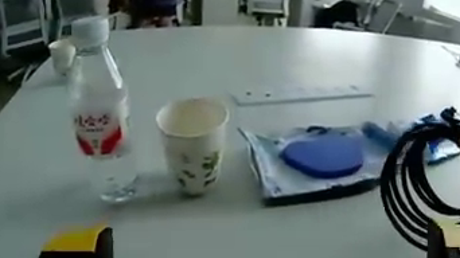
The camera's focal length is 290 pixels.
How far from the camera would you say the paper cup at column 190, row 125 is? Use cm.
about 28.9 cm
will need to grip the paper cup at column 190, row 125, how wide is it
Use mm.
about 56 mm
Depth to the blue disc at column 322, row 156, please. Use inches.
about 13.3 in
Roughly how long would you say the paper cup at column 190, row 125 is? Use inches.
about 3.9 in
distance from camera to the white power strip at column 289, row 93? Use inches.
about 20.6 in
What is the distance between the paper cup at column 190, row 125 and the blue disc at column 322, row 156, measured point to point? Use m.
about 0.161 m
